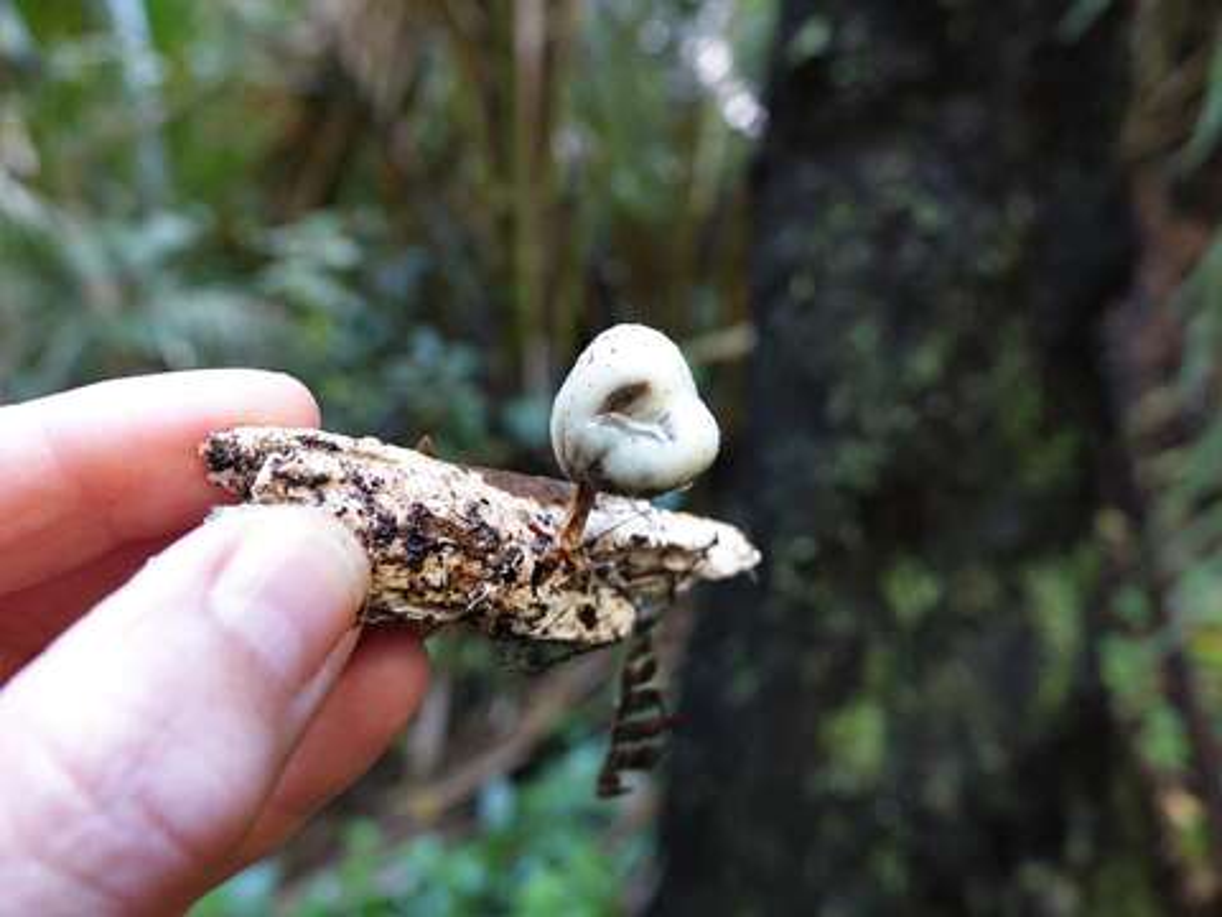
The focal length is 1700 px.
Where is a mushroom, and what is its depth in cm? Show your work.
Pixel: (630, 421)
Opposite edges: (571, 548), (660, 332)
Size in the image = sqrt((660 - 571)^2 + (548 - 332)^2) = 234 px
Real size: about 2.1 cm
Depth = focal length * real size / size in the image = 1700 * 2.1 / 234 = 15.3 cm
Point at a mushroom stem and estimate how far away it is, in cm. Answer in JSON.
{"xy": [576, 515], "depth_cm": 16.6}
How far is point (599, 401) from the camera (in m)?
0.153
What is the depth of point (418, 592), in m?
0.159
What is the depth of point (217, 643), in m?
0.135
